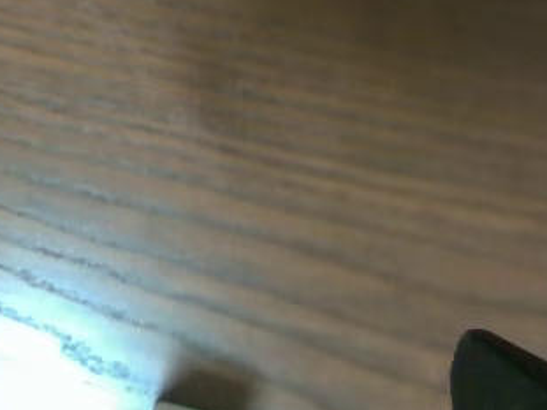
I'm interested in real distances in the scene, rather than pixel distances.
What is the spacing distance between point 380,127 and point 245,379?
0.098m

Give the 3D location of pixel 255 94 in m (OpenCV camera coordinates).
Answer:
(-0.006, -0.037, 0.191)

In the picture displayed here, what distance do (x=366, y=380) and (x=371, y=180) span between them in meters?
0.069

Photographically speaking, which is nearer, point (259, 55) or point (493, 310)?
point (259, 55)

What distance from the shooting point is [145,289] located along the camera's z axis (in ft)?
0.647

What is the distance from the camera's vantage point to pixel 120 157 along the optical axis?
0.190 m

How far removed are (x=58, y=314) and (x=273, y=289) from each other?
76 mm

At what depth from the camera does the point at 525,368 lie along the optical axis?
8.6 cm

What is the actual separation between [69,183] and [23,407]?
8.4 centimetres

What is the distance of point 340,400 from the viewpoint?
20.9 cm

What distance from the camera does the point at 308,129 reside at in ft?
0.639

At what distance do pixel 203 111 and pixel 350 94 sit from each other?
0.049m

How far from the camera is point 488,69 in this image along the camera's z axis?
0.650 ft

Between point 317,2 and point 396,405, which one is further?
point 396,405

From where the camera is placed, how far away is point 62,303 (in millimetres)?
195

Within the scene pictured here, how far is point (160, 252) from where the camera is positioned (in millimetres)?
196

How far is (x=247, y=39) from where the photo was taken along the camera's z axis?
0.619 feet

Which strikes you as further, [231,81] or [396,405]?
[396,405]

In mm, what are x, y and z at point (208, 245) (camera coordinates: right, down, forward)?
(-23, 14, 197)

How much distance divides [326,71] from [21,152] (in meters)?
0.107

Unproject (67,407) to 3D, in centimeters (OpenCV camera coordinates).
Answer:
(-7.4, 7.3, 20.1)
